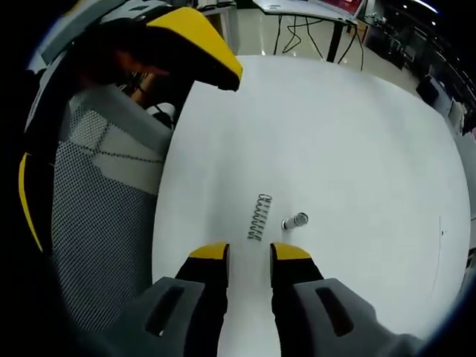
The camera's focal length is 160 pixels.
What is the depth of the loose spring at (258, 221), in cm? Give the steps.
True size ≈ 5.4 cm
Edge pixels: (254, 239), (265, 194)
Apparent size = √((265 - 254)² + (239 - 194)²) = 46 px
Distance from the camera = focal length × true size / apparent size = 160 × 5.4 / 46 = 18.8 cm
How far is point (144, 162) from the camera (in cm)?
20.0
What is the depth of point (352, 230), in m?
0.156
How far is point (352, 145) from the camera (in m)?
0.202
